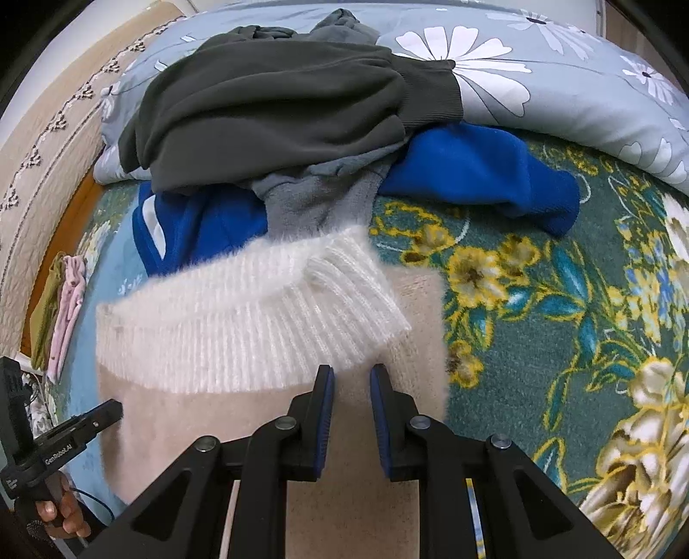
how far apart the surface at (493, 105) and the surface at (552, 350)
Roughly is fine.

206 millimeters

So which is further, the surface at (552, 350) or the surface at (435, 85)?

the surface at (435, 85)

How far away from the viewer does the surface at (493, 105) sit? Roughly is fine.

160 millimeters

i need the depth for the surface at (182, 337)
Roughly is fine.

162 millimeters

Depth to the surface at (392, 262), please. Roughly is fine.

182 millimeters

